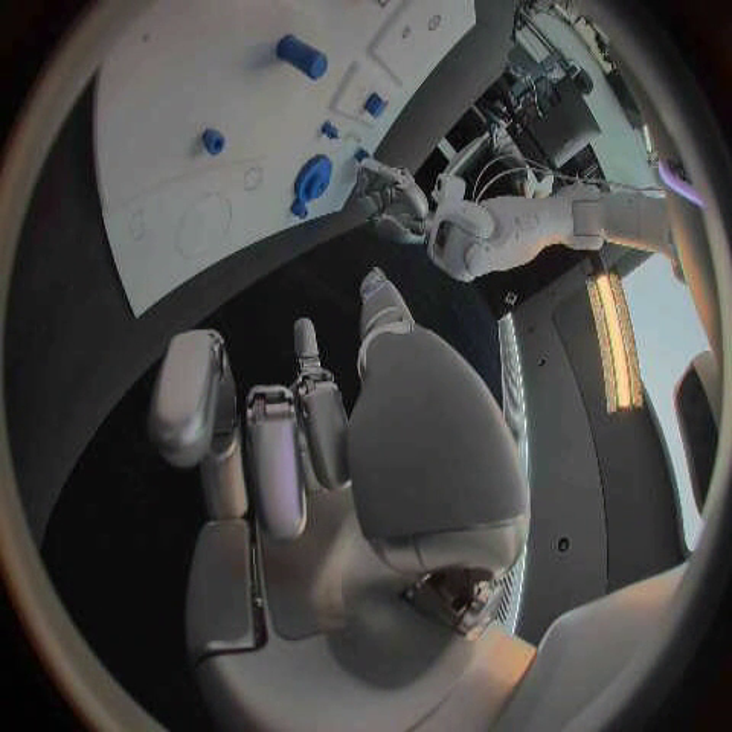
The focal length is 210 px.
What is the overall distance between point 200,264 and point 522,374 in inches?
92.59

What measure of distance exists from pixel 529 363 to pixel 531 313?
0.715 metres

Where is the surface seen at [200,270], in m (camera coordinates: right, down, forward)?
(-0.182, -0.087, 0.182)

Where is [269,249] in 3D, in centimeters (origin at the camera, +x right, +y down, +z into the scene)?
(-14.9, -15.3, 29.6)

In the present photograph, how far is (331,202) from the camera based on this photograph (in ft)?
1.093

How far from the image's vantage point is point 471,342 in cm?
168.5

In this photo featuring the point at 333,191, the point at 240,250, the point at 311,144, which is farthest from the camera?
the point at 333,191

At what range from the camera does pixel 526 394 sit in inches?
59.94

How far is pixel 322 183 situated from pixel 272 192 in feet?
0.239

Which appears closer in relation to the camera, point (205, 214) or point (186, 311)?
point (205, 214)

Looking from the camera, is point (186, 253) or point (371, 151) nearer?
point (186, 253)

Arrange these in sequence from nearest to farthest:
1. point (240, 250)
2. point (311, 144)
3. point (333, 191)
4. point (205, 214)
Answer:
point (205, 214) → point (311, 144) → point (240, 250) → point (333, 191)

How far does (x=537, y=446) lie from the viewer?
1198 millimetres

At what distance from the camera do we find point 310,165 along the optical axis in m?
0.202

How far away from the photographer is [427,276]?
152.0cm

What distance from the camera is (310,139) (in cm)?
17.3

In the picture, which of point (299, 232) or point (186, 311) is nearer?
point (186, 311)

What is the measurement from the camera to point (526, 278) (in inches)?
80.15

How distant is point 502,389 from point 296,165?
227.2cm

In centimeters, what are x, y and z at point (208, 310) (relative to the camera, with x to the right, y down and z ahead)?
(-22.8, -6.7, 25.3)

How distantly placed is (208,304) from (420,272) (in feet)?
4.876

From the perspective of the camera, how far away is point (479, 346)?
5.805 feet

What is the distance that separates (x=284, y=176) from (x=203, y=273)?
13.6 centimetres
